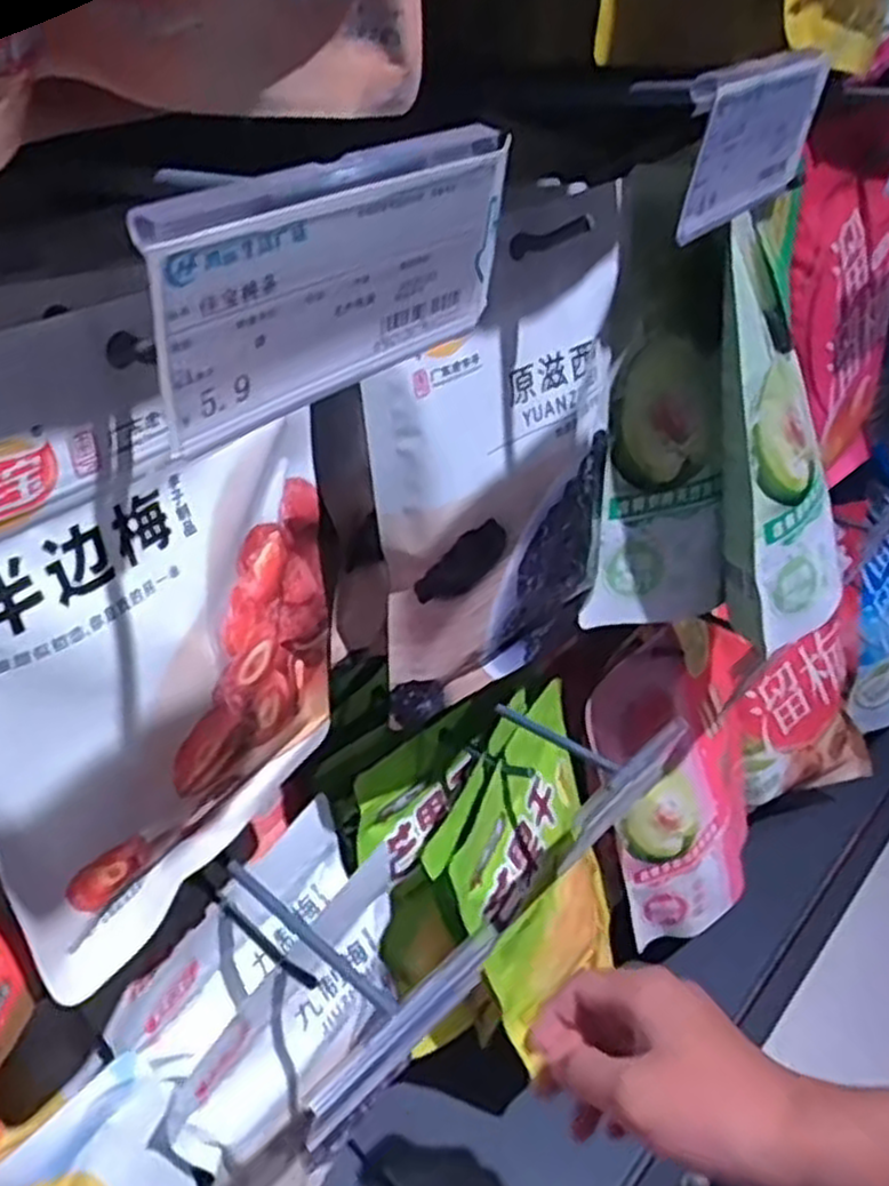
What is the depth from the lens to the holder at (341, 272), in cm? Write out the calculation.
Edges: (129, 234), (510, 143)
Real span parallel to the image plane ≈ 7.5 cm
Span in the image = √((510 − 129)² + (234 − 143)²) = 392 px
Focal length ≈ 880 px
Depth = focal length × real span ÷ span in the image = 880 × 7.5 ÷ 392 = 16.8 cm
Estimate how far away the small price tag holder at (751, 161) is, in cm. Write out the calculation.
Edges: (823, 56), (680, 246)
Real span parallel to the image plane ≈ 7.2 cm
Span in the image = √((823 − 680)² + (246 − 56)²) = 238 px
Depth = focal length × real span ÷ span in the image = 880 × 7.2 ÷ 238 = 26.6 cm
